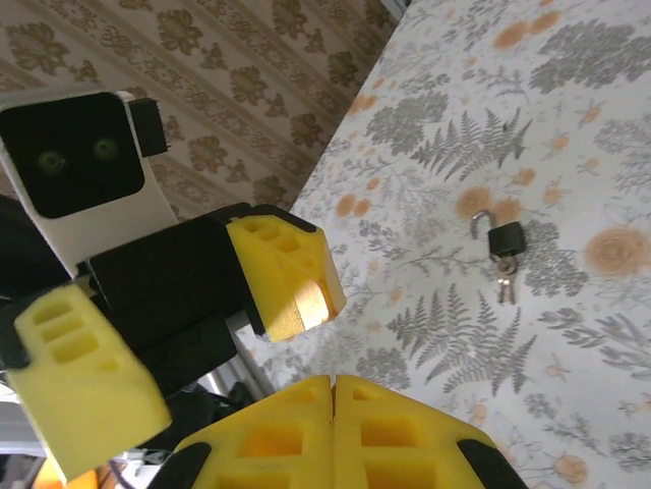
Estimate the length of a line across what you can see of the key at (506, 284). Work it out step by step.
Actual size ≈ 4.0 cm
Edge pixels: (506, 257), (506, 301)
Size in pixels = 301 − 257 = 44 px
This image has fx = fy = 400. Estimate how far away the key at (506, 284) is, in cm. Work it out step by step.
Distance = focal length × actual size ÷ size in pixels = 400 × 4.0 ÷ 44 = 36.4 cm
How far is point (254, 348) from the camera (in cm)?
61.3
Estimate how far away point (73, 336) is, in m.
0.112
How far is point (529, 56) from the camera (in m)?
0.456
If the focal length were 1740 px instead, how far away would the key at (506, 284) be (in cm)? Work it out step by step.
Distance = focal length × actual size ÷ size in pixels = 1740 × 4.0 ÷ 44 = 158.2 cm
